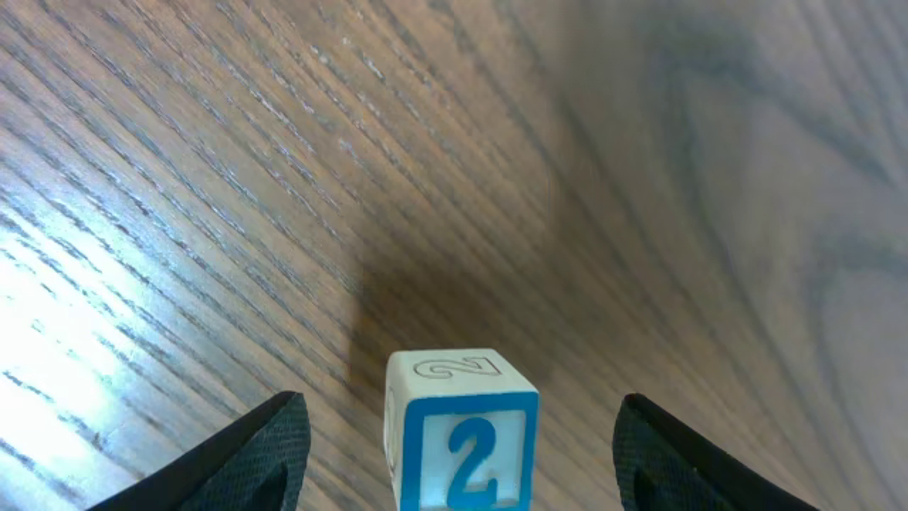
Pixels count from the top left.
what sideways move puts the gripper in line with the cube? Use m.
0.002 meters right.
